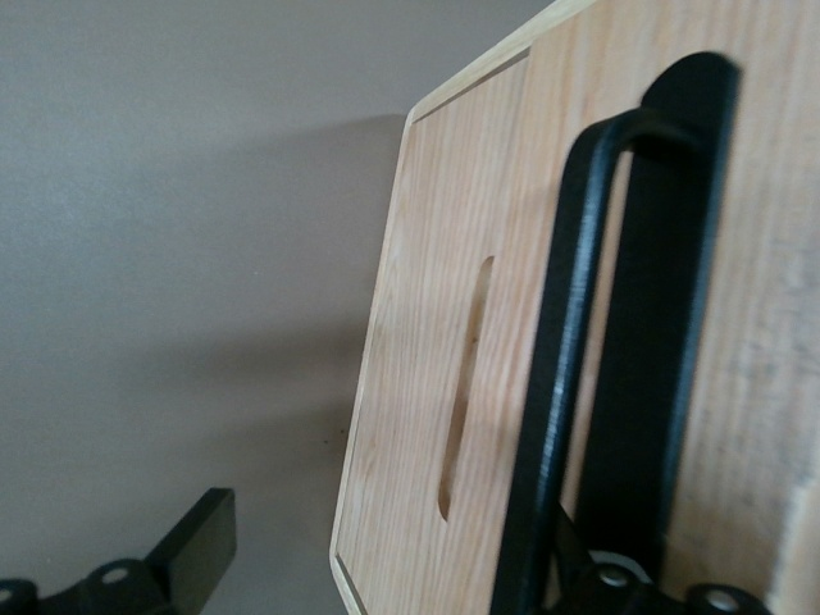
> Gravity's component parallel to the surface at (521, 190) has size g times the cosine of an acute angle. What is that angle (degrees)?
approximately 0 deg
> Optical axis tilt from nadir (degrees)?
approximately 25 deg
